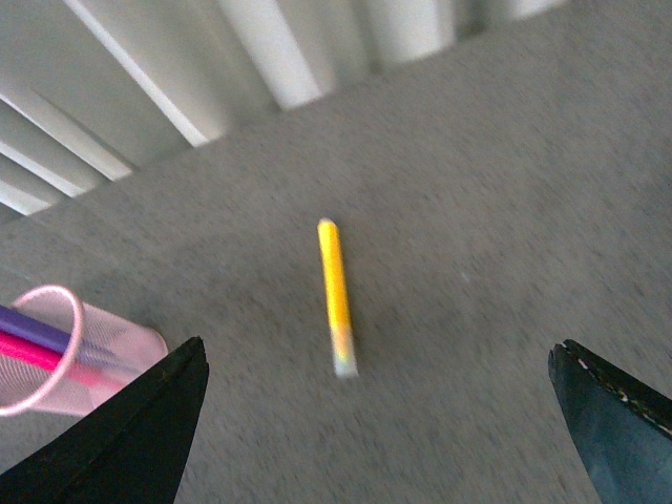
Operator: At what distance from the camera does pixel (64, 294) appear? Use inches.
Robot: The depth is 11.6 inches.
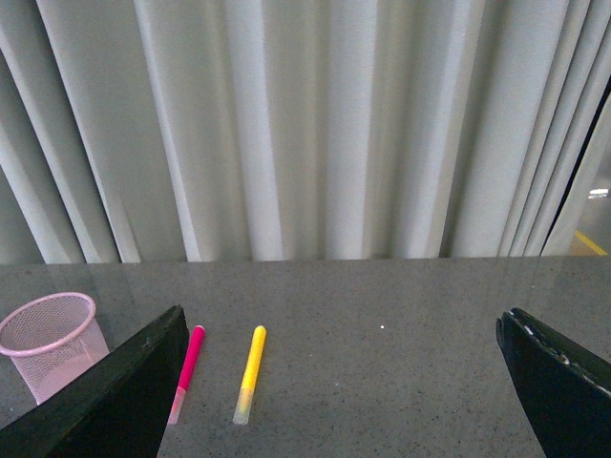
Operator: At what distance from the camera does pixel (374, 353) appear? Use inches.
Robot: The depth is 18.4 inches.
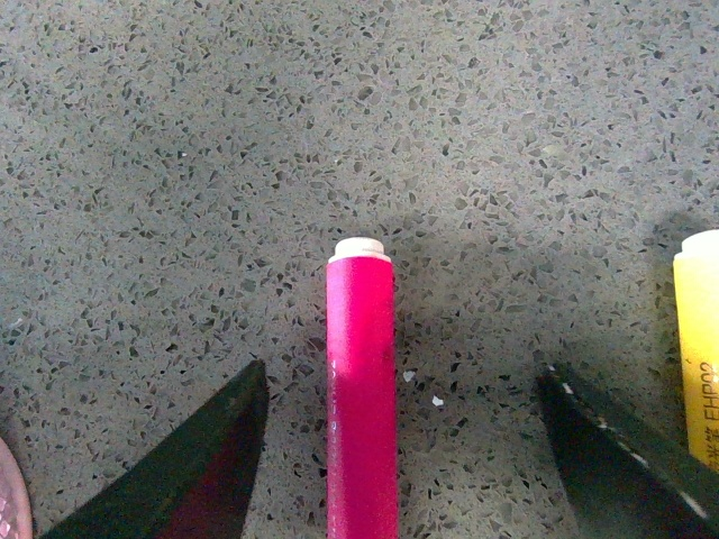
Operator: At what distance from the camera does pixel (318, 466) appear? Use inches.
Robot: The depth is 4.2 inches.
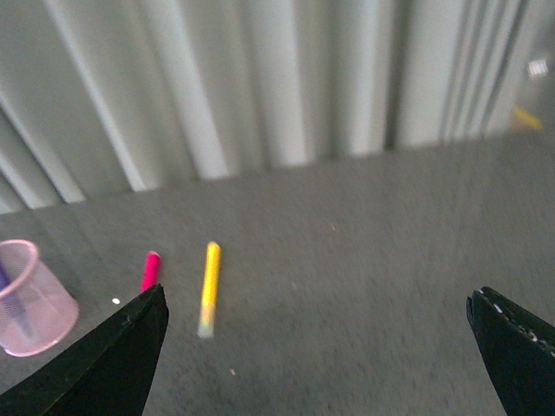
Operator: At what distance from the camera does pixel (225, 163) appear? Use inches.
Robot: The depth is 24.6 inches.
